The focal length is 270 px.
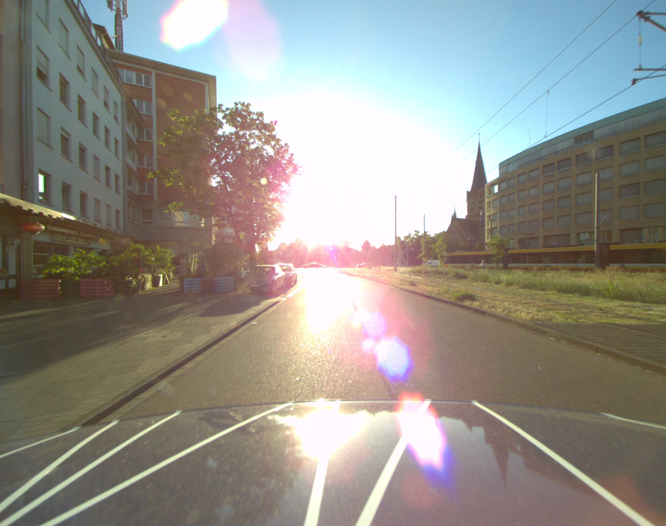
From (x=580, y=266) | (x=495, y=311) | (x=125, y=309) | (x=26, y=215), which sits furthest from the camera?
(x=580, y=266)

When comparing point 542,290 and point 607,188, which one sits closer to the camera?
point 542,290

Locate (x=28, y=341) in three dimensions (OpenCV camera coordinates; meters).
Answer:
(-6.71, 1.73, 6.00)

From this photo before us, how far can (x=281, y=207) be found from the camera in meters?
20.7

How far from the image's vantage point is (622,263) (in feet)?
92.2

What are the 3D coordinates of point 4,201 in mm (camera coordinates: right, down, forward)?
(-10880, -2038, 9094)

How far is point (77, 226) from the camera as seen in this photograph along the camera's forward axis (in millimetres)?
14767

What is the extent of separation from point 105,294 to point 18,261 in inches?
133

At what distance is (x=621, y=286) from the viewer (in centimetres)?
1219

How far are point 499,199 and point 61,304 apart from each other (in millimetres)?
75896

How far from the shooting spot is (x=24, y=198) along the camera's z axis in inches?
466

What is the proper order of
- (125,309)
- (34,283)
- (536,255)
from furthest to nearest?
(536,255) > (34,283) > (125,309)

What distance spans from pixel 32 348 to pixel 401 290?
12.8 metres

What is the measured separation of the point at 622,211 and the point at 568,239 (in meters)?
8.28

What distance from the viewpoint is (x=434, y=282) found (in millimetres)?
18202

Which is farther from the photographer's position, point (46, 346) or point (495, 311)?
point (495, 311)

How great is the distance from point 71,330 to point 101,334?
1.13 m

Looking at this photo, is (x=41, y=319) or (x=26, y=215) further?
(x=26, y=215)

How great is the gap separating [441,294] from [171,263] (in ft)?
56.3

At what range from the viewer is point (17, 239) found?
11.5 metres

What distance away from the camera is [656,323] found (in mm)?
6392

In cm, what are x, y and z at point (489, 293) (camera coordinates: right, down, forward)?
(750, 144, 1249)

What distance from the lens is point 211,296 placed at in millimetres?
13152
